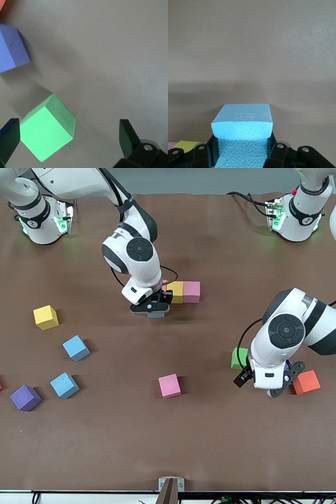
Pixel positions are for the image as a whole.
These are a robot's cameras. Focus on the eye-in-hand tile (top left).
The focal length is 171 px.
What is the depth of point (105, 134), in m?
0.295
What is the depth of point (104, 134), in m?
0.295
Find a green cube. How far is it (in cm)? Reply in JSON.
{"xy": [48, 127], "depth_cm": 23.2}
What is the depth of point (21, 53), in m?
0.259
